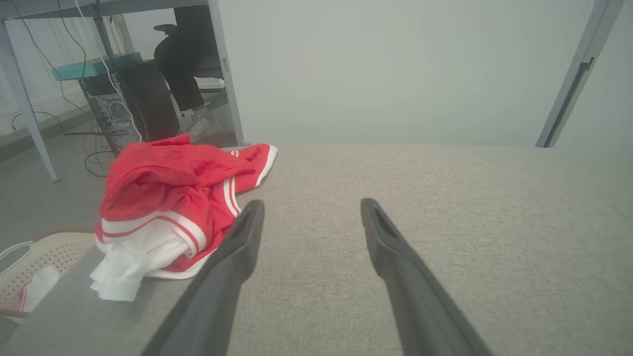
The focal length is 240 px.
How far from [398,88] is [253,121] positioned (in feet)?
1.556

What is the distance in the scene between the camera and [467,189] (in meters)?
0.333

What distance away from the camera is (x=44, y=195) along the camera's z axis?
111.7cm

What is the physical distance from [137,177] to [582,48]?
100.9cm

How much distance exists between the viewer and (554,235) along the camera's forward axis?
0.256 metres

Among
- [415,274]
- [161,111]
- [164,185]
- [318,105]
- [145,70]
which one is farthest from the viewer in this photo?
[161,111]

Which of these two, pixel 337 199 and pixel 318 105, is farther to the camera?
pixel 318 105

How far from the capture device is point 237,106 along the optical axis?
0.804 meters

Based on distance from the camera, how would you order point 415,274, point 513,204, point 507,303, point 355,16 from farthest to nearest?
point 355,16 → point 513,204 → point 507,303 → point 415,274

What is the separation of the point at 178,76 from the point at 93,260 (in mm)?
1450

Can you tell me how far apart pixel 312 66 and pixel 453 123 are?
462 mm

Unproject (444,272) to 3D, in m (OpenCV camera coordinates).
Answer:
(0.121, 0.078, 0.229)

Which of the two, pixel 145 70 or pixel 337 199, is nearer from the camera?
pixel 337 199

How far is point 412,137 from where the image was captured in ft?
2.595

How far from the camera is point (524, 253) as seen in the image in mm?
239

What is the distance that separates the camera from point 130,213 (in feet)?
0.651

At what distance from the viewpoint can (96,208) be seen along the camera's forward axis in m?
1.017

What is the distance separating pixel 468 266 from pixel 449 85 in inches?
25.00

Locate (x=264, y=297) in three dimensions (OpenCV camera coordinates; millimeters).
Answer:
(-47, 98, 222)

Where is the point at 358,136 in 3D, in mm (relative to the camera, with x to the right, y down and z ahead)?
(141, -178, 812)

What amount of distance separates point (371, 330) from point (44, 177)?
187.6 centimetres

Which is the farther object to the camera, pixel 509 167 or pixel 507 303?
pixel 509 167

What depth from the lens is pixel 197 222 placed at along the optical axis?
0.813 feet
